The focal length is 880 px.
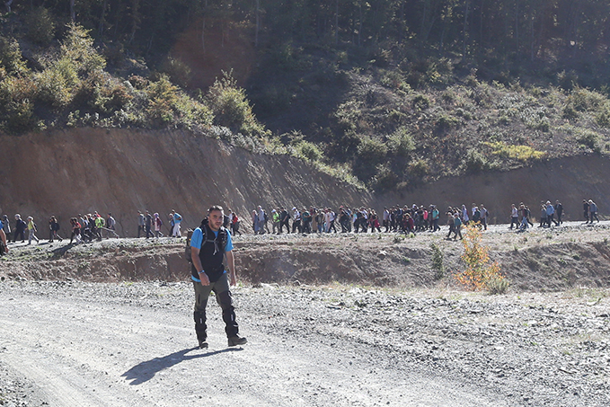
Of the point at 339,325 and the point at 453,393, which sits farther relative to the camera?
the point at 339,325

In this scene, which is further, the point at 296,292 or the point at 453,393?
the point at 296,292

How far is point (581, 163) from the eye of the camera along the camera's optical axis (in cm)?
6651

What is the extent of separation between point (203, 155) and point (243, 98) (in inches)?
366

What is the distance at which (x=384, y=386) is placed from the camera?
1066 cm

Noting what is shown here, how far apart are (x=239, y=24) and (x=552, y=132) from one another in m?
24.7

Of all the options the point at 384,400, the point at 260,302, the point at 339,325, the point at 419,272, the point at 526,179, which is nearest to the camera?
the point at 384,400

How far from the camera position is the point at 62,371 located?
37.6 ft

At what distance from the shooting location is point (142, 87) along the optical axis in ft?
174

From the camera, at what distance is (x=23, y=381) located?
430 inches

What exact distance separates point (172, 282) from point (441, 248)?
19.4 m

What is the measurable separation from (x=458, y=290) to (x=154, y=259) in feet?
46.4

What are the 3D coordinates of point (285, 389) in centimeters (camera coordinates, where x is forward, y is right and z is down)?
(1033, -25, 214)

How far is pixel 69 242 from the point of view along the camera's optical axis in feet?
125

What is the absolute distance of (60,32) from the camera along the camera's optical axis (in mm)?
53475

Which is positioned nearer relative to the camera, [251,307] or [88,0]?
[251,307]

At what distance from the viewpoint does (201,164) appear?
5009 centimetres

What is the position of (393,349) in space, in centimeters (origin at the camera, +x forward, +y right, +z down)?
(1305, 123, 208)

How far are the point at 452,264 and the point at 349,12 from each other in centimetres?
4179

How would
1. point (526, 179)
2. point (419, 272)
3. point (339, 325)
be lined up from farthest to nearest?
point (526, 179) → point (419, 272) → point (339, 325)

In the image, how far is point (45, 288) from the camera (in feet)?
74.7

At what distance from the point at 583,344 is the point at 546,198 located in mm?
51602

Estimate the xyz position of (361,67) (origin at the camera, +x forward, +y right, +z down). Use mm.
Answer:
(70786, 4343, -10742)
